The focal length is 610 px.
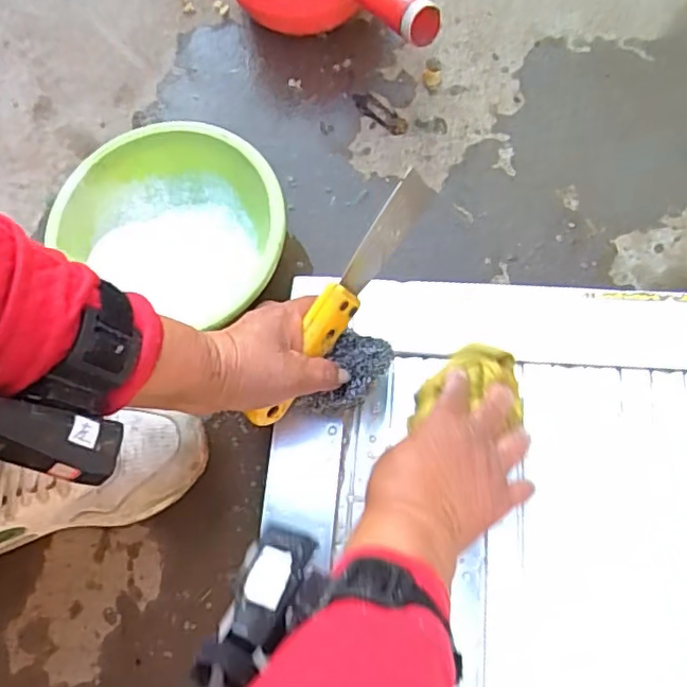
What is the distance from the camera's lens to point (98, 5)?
69.2 cm

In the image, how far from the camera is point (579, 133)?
1.875 feet

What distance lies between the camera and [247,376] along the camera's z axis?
0.40 meters

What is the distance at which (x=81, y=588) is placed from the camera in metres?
0.49

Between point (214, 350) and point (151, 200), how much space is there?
25.5cm

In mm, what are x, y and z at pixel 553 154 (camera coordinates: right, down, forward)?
(200, -179, 567)

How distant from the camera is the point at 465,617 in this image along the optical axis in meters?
0.43

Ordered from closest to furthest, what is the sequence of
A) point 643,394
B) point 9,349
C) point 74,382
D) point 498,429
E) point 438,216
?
point 9,349 < point 74,382 < point 498,429 < point 643,394 < point 438,216

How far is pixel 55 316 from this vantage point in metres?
0.31

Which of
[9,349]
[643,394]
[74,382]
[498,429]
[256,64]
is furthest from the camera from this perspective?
[256,64]

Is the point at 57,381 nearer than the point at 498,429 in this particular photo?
Yes

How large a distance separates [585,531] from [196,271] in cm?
40.3

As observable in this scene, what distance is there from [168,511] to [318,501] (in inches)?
4.97

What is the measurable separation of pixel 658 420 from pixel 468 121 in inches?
13.07

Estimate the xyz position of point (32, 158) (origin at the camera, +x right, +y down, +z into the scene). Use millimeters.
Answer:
(-300, -179, 616)

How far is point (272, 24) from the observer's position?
622 millimetres

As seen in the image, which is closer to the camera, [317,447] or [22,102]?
[317,447]

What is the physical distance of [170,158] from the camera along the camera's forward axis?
0.56 meters

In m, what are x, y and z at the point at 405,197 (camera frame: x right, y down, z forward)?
(0.044, -0.102, 0.428)

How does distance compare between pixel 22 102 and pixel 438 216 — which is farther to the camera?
pixel 22 102

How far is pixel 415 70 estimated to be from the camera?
2.026 ft

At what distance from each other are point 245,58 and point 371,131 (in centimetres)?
16.5

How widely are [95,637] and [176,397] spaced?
234 mm
